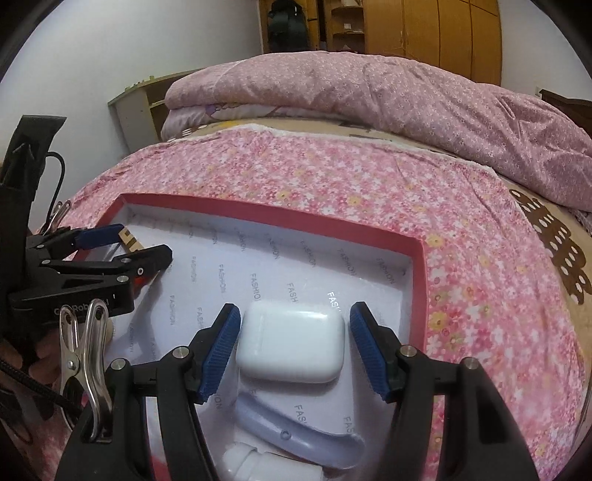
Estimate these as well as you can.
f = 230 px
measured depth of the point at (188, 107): 61 cm
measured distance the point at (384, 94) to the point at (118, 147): 160 cm
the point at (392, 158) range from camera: 30 cm
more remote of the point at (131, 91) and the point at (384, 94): The point at (131, 91)
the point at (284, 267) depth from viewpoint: 15 cm
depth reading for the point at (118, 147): 109 cm
